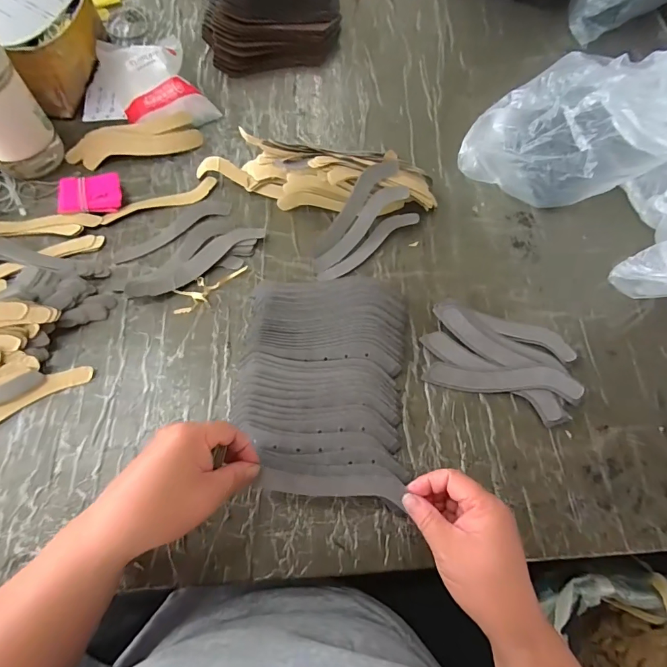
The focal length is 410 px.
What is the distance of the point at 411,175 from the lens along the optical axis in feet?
1.645

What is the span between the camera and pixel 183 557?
1.163 feet

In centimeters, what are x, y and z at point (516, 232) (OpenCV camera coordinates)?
(23.2, -12.7, 51.5)

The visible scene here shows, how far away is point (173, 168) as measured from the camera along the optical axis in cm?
53.1

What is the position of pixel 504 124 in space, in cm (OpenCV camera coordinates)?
(22.0, -26.8, 52.3)

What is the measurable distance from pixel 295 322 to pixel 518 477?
0.269m

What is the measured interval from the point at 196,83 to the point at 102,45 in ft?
0.412

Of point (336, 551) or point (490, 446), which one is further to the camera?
point (490, 446)

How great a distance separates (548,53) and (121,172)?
0.678 m

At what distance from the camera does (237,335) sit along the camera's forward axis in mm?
446

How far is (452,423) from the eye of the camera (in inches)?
16.26

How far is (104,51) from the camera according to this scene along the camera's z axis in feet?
1.842

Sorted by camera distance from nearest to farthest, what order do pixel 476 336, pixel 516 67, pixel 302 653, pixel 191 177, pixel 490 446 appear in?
pixel 302 653 → pixel 490 446 → pixel 476 336 → pixel 191 177 → pixel 516 67

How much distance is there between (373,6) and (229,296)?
0.583 metres

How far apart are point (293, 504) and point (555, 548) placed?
0.790ft

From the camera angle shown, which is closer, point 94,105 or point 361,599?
point 361,599

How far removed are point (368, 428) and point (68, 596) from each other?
256 mm

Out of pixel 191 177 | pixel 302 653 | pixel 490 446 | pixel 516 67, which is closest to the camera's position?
pixel 302 653

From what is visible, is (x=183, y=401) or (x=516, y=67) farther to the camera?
(x=516, y=67)

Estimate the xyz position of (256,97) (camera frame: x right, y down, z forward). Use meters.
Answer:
(-0.112, -0.342, 0.591)

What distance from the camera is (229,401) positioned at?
41.6cm

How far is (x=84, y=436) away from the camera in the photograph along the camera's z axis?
1.290ft

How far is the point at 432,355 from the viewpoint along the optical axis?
44.3 cm
